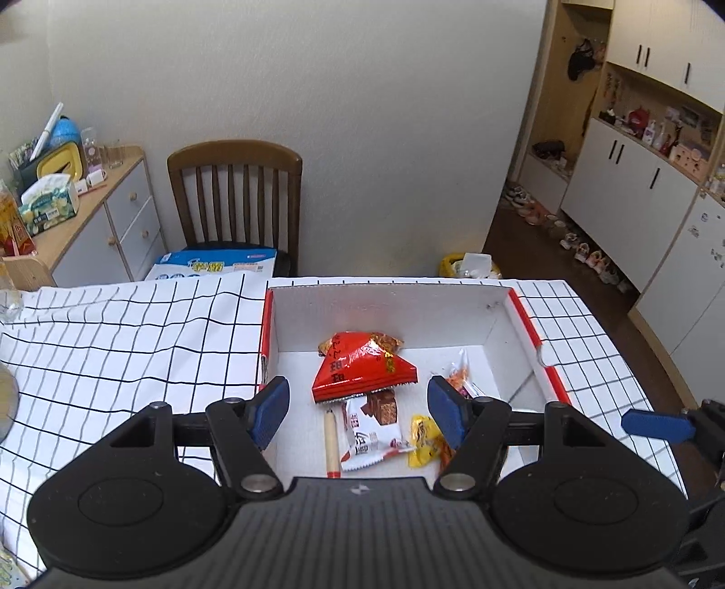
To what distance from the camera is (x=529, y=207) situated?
7.664ft

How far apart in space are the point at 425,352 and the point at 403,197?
32.98 inches

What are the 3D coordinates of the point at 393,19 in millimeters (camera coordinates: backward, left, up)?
(-698, -102, 788)

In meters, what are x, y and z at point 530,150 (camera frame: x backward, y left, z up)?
(-2.429, -1.485, 1.303)

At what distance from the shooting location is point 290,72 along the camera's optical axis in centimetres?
77.7

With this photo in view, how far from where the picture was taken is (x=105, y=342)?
14.57 inches

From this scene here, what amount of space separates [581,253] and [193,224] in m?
2.301

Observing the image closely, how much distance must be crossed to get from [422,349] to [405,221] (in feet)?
2.854

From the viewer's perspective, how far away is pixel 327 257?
1262 millimetres

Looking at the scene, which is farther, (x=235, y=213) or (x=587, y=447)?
(x=235, y=213)

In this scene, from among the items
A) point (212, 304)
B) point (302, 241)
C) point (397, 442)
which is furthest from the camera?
point (302, 241)

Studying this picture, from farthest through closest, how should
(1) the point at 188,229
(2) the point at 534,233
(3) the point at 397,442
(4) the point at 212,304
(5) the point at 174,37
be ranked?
(2) the point at 534,233
(1) the point at 188,229
(5) the point at 174,37
(4) the point at 212,304
(3) the point at 397,442

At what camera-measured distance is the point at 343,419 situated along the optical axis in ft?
1.118

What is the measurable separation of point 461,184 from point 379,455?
106.0 cm

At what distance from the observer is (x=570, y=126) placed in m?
2.178

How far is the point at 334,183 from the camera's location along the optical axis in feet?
3.472

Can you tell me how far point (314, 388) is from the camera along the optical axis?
12.57 inches

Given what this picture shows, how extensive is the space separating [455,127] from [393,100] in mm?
228

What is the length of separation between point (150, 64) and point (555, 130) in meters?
2.906

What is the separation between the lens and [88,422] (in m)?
0.287

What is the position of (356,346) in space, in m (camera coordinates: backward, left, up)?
(-0.333, 0.001, -0.044)

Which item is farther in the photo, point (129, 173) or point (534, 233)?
point (534, 233)

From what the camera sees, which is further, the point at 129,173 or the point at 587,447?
the point at 129,173
